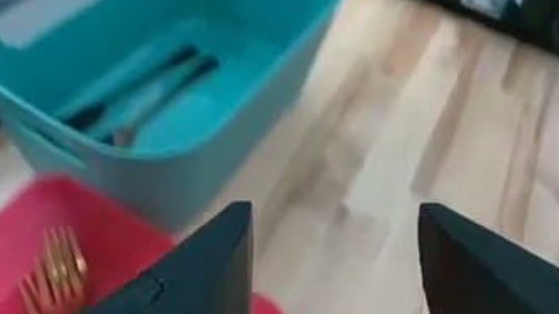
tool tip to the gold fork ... 30.0 centimetres
